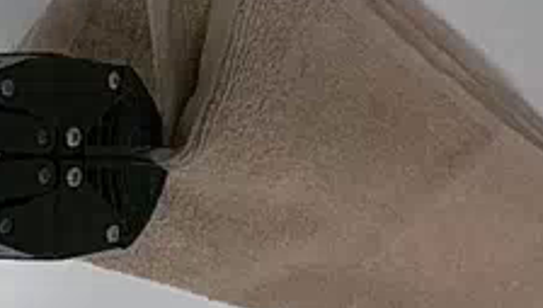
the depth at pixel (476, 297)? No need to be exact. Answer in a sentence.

Pixel (476, 297) appears at a camera distance of 36 cm.

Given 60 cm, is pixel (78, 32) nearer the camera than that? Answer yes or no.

Yes.

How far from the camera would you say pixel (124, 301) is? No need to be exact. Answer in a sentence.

Pixel (124, 301) is at a depth of 34 cm.

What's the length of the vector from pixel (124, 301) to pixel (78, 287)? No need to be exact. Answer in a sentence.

The distance of pixel (124, 301) from pixel (78, 287) is about 3 cm.

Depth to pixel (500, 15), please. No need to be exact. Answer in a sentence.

Relative to the camera, pixel (500, 15) sits at a depth of 27 cm.

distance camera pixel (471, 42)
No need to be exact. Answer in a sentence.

The distance from the camera to pixel (471, 42) is 28 cm.

